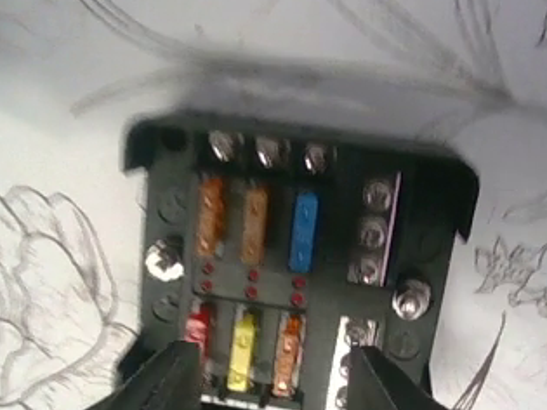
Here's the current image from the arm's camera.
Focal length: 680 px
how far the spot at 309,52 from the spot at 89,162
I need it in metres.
0.074 m
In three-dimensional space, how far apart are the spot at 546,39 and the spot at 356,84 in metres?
0.051 m
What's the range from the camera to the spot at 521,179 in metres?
0.193 m
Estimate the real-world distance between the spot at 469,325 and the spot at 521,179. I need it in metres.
0.046 m
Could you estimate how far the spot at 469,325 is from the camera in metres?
0.204 m
